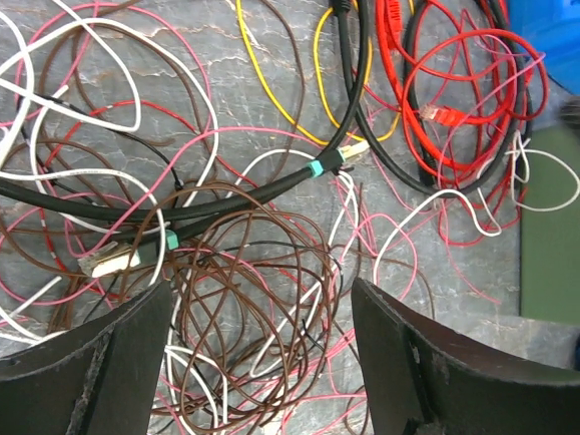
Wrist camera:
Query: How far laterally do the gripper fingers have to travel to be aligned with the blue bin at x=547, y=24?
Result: Best guess: 0.25 metres right.
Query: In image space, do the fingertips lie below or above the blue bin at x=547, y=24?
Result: In the frame, the fingertips are below the blue bin at x=547, y=24.
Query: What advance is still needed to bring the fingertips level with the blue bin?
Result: Around 0.29 metres forward.
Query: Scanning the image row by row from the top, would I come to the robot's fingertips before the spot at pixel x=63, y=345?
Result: Yes.
